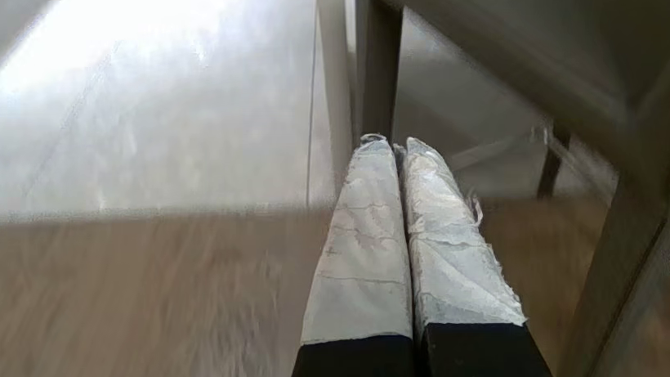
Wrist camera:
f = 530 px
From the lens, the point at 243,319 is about 88.3 centimeters away.
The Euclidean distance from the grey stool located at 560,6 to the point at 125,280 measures 82.8 centimeters.
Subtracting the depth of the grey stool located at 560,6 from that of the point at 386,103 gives 27.6 centimeters.
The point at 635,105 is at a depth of 31.9 centimeters.
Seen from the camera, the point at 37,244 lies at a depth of 102.1 centimeters.
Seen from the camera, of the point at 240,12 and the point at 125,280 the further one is the point at 240,12.
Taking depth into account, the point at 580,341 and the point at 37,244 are 95.8 centimeters apart.
